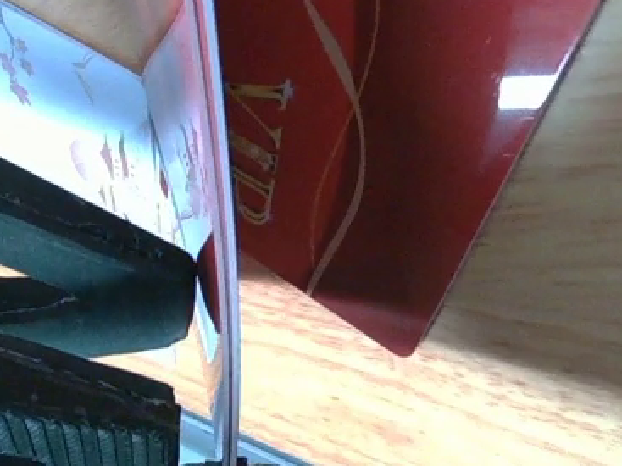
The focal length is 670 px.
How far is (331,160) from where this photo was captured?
9.3 centimetres

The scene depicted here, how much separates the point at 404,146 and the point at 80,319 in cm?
5.1

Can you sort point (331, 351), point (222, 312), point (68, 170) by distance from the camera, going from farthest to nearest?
point (68, 170)
point (331, 351)
point (222, 312)

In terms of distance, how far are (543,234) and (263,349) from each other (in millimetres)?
69

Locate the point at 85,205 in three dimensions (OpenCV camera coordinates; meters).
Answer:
(-0.029, -0.004, 0.085)

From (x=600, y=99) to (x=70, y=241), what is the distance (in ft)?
0.20

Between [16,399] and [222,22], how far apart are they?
5.6 cm

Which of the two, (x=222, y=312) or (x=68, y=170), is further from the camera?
(x=68, y=170)

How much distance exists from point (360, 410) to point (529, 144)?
0.07 metres

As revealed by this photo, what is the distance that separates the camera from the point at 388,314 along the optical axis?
0.343ft

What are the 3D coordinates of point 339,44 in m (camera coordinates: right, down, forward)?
(0.003, -0.023, 0.082)

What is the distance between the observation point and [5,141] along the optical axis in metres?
0.15

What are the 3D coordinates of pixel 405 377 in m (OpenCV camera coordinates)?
(0.015, 0.024, 0.112)

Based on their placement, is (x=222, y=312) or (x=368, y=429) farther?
(x=368, y=429)

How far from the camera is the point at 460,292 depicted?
0.09m

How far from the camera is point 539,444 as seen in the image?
10.2 cm

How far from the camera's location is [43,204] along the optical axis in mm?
81

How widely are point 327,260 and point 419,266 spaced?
0.65 inches

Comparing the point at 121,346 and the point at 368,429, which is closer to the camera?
the point at 121,346

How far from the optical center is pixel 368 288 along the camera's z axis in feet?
0.34

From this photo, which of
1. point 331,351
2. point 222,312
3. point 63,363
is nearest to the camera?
point 63,363

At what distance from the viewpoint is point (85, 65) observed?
0.12m

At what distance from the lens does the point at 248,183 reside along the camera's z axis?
4.18 inches
